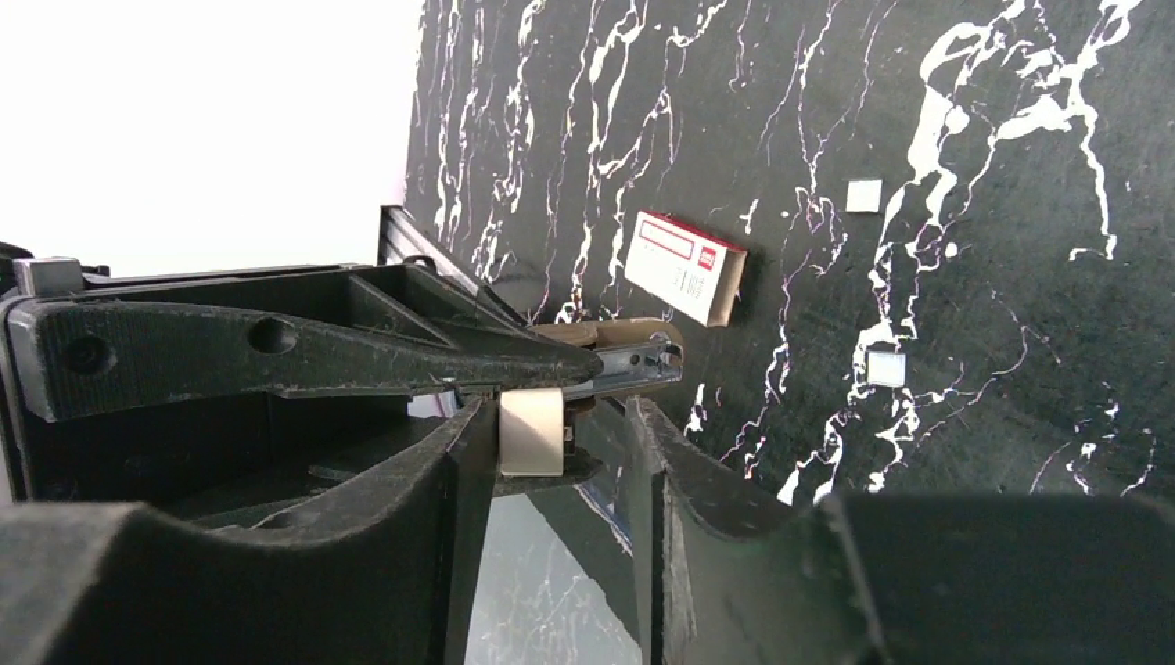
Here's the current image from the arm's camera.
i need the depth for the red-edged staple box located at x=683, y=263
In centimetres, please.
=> Somewhere near 29.3 cm.
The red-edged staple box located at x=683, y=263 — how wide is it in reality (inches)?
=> Something like 1.5 in.
